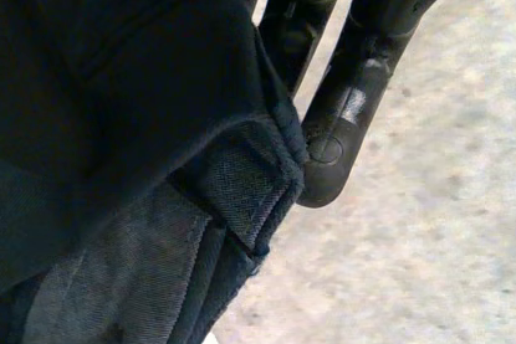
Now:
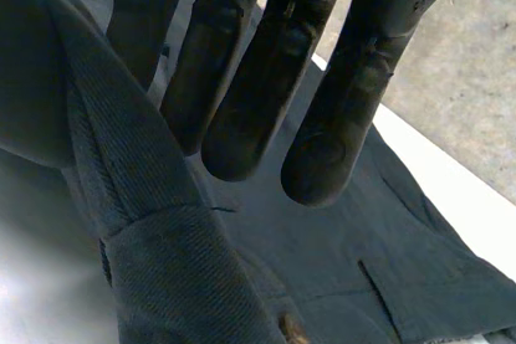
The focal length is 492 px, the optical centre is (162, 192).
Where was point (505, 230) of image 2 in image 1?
out of view
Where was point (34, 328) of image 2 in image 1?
out of view
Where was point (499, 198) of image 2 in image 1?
out of view
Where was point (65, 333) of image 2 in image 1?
out of view
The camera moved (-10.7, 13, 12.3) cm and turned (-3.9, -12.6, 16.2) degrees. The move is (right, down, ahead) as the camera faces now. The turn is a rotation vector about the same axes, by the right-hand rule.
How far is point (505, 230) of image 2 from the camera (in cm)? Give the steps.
Same point in image 1: out of view, so can't triangulate
Depth by eye ≈ 53.2 cm
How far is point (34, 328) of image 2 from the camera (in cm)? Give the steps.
Same point in image 1: out of view, so can't triangulate
Depth by eye ≈ 23.3 cm
